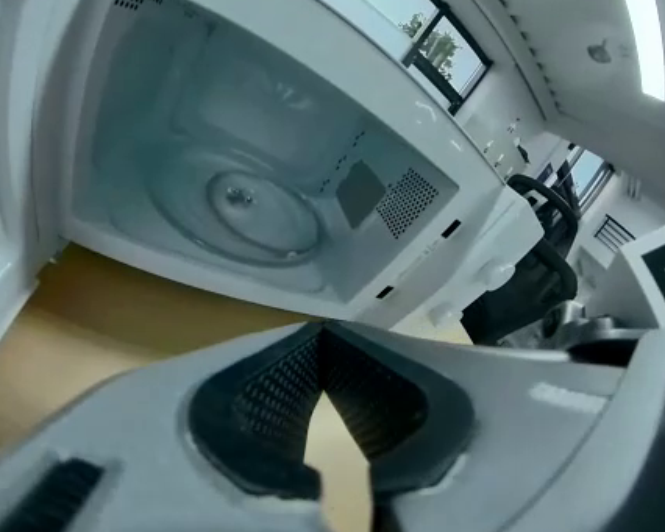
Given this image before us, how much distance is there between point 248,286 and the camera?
19.4 centimetres

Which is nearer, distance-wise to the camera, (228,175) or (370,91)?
(370,91)

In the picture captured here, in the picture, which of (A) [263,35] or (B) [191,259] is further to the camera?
(B) [191,259]

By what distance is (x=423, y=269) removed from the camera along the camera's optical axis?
24.3 cm

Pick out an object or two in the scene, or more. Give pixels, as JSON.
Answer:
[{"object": "ceiling light strip", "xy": [634, 2]}]

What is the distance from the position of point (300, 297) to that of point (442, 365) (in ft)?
0.534

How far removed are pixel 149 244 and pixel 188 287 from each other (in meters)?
0.056

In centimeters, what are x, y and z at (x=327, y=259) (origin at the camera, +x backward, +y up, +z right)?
(-28.5, 0.7, -0.6)

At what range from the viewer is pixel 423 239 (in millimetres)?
220

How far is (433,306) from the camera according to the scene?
0.815ft

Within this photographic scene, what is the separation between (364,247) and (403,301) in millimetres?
73

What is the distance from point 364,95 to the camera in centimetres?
11.7

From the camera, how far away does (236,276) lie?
185 mm

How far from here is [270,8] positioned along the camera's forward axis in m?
0.070

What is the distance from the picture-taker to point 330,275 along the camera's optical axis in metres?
0.271

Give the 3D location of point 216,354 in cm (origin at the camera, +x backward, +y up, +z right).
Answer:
(-8.0, -3.4, -4.1)

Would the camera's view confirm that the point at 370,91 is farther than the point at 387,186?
No

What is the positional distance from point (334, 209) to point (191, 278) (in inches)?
8.35
